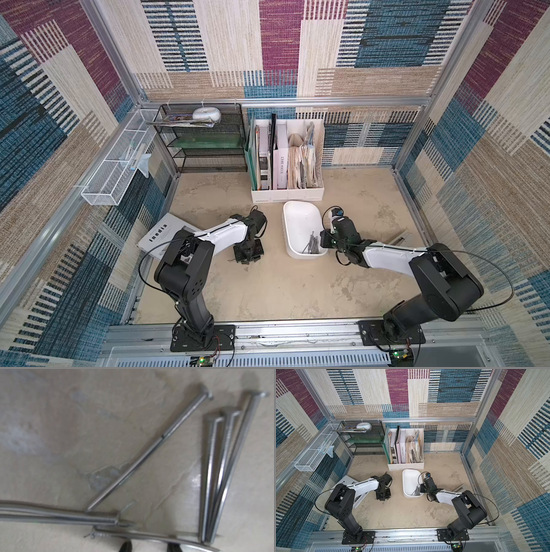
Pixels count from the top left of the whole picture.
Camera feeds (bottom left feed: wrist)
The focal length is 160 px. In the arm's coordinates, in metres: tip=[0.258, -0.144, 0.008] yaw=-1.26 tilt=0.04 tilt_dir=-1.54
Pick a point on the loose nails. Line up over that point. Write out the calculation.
Loose nails: pixel (148, 451)
Spot straight below the gripper: (153, 550)
Error right in the picture ≈ -0.003 m
Error up in the picture ≈ 0.063 m
Picture right, in the arm's axes = (cos(yaw), sin(yaw)) = (cos(-1.26), sin(-1.26)) = (0.306, -0.952)
Picture up, in the arm's axes = (-sin(yaw), cos(yaw)) = (0.952, 0.306)
Move = error right · picture right + error up · picture up = -0.003 · (0.306, -0.952) + 0.063 · (0.952, 0.306) = (0.059, 0.022) m
New position = tip + move = (0.258, -0.144) + (0.059, 0.022) = (0.317, -0.122) m
Distance to move = √(0.059² + 0.022²) = 0.063 m
Lined up before moving (within 0.02 m)? 0.063 ≥ 0.02, so no
